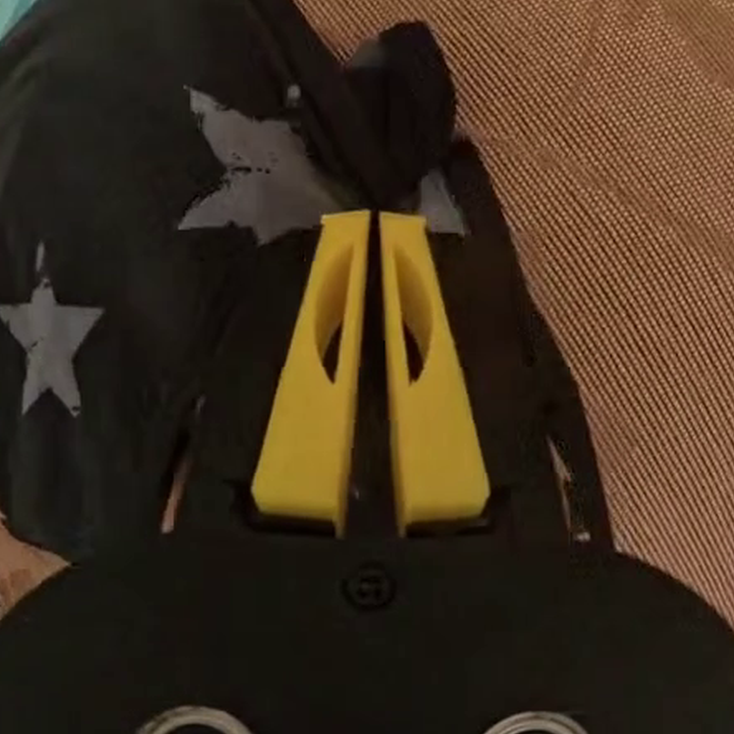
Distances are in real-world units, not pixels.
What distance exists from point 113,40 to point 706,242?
261 millimetres

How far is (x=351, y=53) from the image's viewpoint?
153 mm

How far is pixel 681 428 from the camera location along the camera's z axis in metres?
0.159

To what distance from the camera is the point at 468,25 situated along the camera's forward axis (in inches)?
5.51

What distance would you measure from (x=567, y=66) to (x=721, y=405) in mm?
142

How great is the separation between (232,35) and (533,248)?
5.68 inches

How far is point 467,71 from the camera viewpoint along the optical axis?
146 millimetres

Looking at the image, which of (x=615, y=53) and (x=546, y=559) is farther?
(x=615, y=53)

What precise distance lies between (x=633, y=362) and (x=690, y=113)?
94 mm

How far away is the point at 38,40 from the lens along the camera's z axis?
6.42 inches

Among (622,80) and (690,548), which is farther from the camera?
(690,548)

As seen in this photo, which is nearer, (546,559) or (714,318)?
(546,559)

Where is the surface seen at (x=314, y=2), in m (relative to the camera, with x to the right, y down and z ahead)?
(-0.023, -0.149, 0.152)

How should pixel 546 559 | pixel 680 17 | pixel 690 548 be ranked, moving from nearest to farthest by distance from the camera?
pixel 546 559 → pixel 680 17 → pixel 690 548

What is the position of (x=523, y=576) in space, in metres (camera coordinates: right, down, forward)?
(0.019, 0.027, 0.055)

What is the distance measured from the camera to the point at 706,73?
0.120m

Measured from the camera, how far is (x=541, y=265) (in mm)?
159

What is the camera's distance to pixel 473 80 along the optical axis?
14.6 centimetres

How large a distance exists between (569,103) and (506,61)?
0.029 metres

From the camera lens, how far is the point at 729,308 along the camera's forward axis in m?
0.142

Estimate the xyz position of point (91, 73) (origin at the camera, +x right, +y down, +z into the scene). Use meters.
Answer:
(-0.129, -0.124, 0.159)

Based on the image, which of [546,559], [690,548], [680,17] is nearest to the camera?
[546,559]
